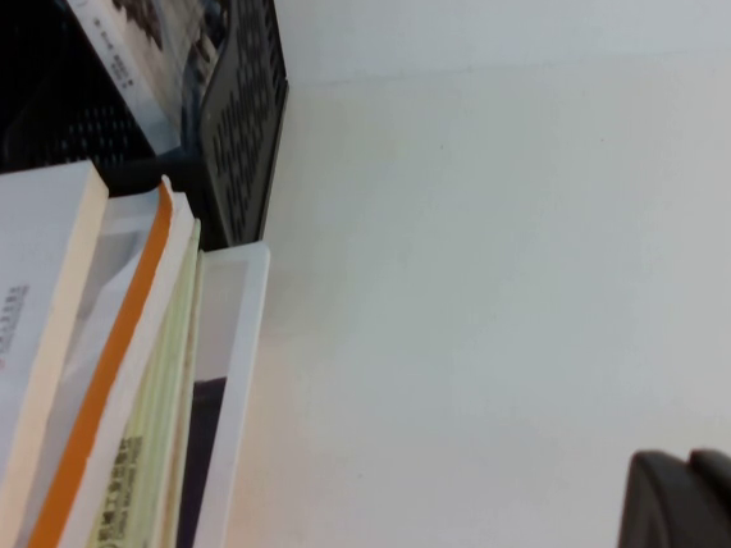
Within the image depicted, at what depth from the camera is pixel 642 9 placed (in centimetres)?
54.2

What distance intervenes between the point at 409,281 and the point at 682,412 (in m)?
0.144

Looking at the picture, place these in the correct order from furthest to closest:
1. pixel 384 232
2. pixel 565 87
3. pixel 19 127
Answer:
1. pixel 565 87
2. pixel 384 232
3. pixel 19 127

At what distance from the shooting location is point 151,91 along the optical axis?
38.1 centimetres

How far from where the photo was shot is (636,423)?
0.320 m

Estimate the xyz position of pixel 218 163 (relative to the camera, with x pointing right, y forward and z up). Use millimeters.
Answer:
(-66, 350, 49)

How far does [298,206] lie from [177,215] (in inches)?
5.86

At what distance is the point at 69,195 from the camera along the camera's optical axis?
305 millimetres

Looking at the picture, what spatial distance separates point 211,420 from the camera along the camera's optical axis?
27.2 centimetres

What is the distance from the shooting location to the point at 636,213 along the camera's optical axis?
427 millimetres

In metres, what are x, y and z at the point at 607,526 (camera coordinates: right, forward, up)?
(0.089, 0.285, -0.094)

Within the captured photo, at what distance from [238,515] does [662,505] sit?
22.8cm

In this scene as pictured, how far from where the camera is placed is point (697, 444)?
0.310m

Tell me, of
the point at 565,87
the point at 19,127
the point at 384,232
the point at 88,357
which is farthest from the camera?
the point at 565,87

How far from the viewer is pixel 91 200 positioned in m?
0.308

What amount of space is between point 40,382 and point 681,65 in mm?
480

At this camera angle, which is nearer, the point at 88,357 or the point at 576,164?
the point at 88,357

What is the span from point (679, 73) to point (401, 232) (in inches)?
9.93

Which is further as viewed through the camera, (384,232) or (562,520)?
(384,232)

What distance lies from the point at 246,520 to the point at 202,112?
0.169 meters

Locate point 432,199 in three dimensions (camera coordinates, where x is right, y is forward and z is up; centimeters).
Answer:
(3.9, 45.1, 4.3)

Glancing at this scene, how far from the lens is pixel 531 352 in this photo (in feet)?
1.159
